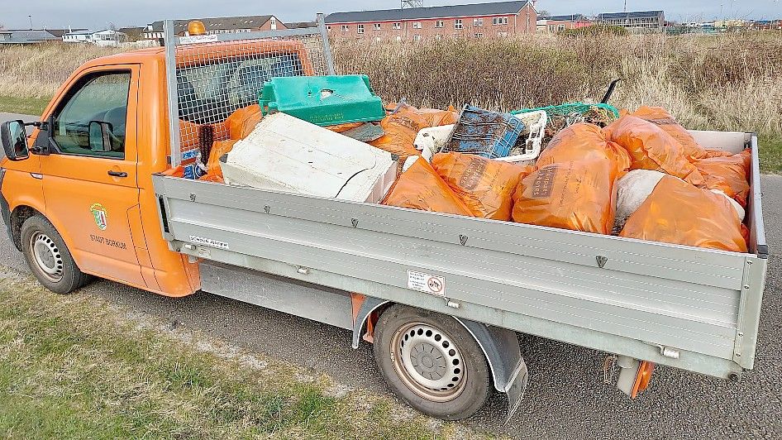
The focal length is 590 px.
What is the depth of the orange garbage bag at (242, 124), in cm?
412.5
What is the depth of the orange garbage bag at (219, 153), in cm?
372.1
